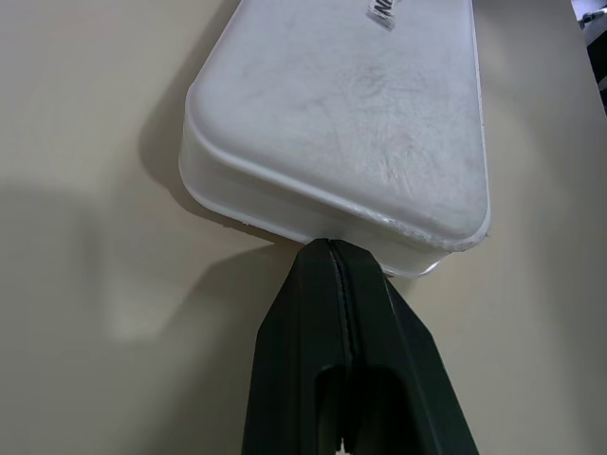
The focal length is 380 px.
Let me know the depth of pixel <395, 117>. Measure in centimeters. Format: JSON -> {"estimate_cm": 9.8}
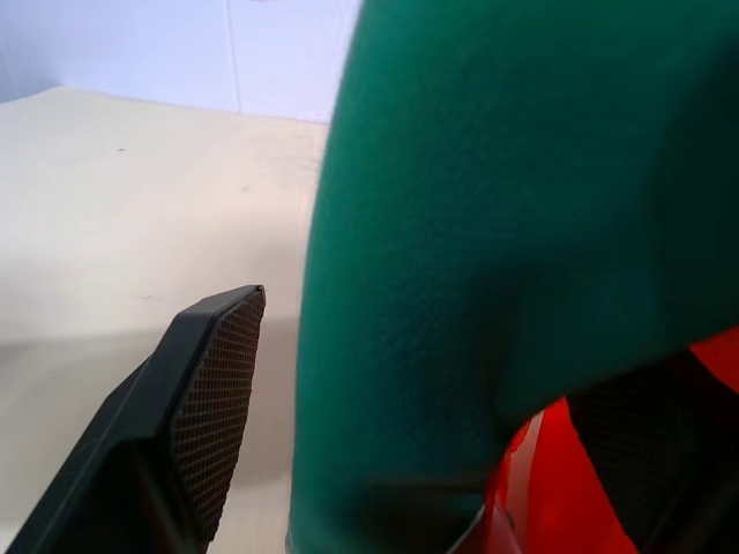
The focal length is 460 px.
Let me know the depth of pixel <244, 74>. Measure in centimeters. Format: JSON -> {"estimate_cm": 53.9}
